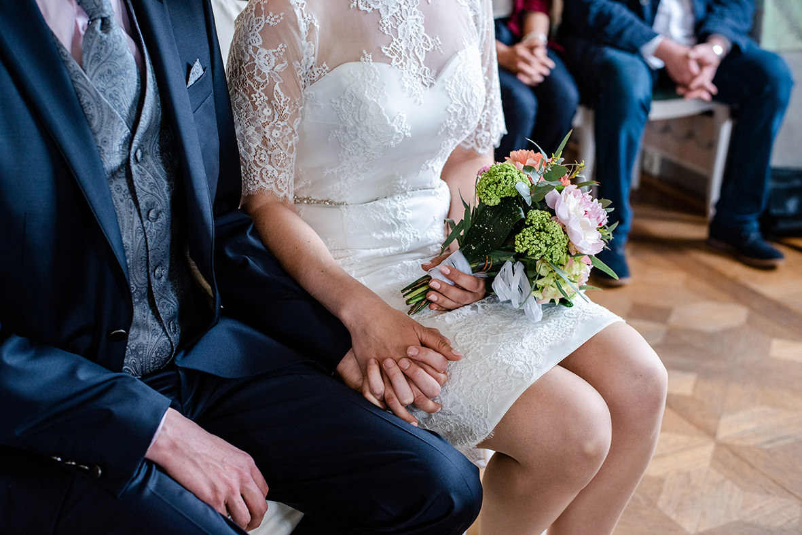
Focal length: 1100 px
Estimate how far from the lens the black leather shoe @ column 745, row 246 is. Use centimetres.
around 328.1 cm
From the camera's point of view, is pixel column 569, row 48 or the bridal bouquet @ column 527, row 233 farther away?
pixel column 569, row 48
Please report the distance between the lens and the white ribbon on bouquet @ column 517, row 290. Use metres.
around 1.652 m
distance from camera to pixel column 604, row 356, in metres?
around 1.676 m
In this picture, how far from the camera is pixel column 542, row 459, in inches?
around 62.4 in
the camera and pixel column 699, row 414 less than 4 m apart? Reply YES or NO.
YES
